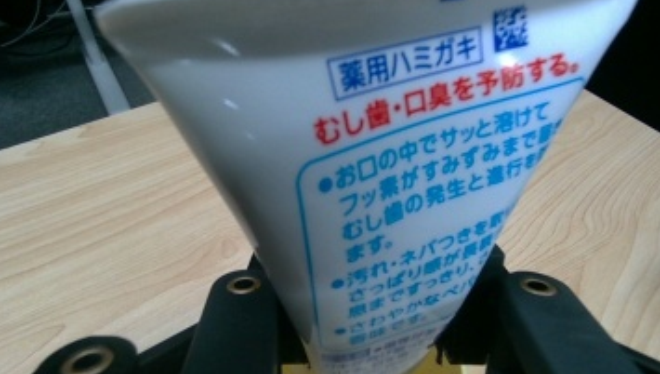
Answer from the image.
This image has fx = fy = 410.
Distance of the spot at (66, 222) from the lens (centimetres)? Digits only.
27.8
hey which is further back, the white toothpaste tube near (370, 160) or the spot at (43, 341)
spot at (43, 341)
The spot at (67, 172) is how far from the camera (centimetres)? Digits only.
30.7
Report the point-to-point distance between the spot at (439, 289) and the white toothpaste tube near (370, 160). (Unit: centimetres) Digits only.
3.1
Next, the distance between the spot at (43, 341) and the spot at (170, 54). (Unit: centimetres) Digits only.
25.5
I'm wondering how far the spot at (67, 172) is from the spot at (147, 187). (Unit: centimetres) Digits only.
6.4
